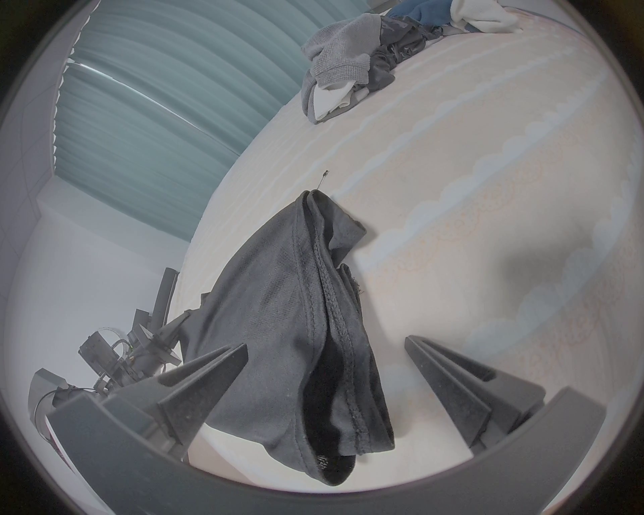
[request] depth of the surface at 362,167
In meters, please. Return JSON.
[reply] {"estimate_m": 0.148}
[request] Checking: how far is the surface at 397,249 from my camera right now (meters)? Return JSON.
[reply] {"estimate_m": 0.100}
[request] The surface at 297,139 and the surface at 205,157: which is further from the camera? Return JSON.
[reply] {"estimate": "surface at 205,157"}
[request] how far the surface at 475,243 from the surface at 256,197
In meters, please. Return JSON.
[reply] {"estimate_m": 0.342}
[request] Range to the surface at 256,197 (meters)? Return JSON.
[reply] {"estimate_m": 0.320}
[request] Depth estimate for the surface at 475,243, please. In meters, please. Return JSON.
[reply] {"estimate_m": 0.070}
